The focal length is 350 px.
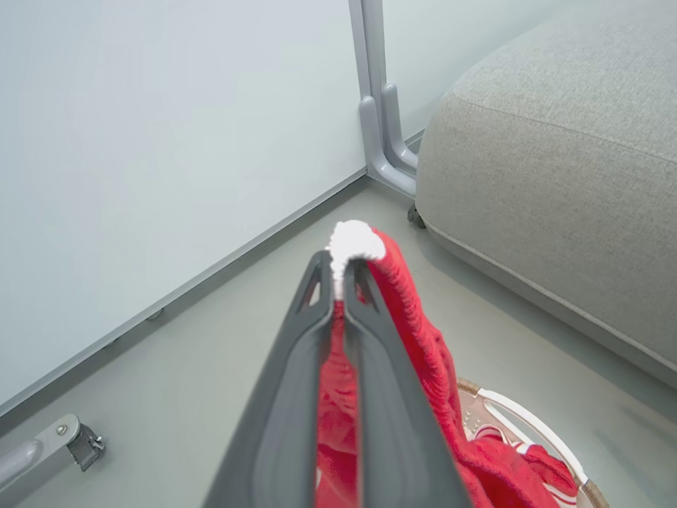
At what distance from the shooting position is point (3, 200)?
0.394 meters

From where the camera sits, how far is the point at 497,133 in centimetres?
42.0

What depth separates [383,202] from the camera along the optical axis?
81.6cm

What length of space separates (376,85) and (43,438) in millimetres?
841

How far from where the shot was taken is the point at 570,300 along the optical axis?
45.4 centimetres

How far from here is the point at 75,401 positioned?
59.3 centimetres

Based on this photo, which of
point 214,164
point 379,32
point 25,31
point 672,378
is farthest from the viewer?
point 379,32

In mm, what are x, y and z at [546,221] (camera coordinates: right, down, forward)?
(249, -39, 413)

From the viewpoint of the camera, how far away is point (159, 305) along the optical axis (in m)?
0.623

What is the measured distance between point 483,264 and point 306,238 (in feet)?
1.252

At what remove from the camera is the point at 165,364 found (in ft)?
2.027

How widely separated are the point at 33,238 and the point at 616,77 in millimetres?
748

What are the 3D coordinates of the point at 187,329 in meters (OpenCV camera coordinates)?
(-0.294, 0.146, 0.663)

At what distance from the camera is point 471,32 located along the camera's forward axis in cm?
81.0

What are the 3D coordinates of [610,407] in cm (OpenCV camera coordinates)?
(37.5, 21.2, 47.4)

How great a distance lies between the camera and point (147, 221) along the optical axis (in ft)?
1.739

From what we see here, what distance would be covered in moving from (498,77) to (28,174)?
0.612 meters

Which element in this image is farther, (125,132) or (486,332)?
(486,332)

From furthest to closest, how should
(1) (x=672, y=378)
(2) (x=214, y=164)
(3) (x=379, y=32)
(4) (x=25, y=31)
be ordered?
1. (3) (x=379, y=32)
2. (2) (x=214, y=164)
3. (1) (x=672, y=378)
4. (4) (x=25, y=31)

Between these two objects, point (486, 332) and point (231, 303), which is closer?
point (486, 332)

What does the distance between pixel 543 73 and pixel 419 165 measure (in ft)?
0.661

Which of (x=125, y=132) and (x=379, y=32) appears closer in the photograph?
(x=125, y=132)

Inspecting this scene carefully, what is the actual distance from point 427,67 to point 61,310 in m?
0.859
